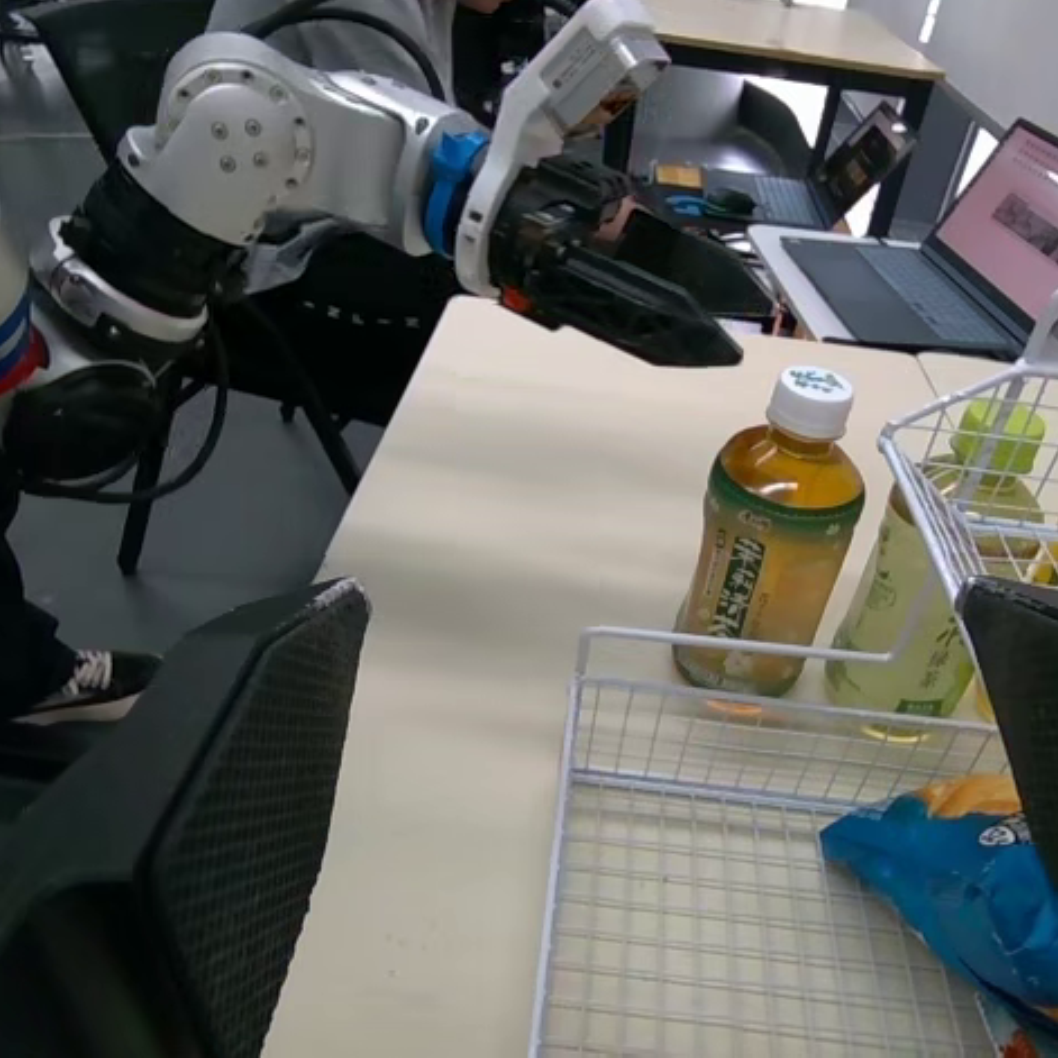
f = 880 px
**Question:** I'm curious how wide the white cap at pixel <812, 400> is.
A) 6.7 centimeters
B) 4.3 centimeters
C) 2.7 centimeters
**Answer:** C)

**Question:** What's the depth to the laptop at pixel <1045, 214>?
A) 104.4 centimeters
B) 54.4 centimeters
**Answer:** A)

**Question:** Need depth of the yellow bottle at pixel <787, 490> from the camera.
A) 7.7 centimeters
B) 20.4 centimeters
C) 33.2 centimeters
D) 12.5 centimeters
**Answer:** C)

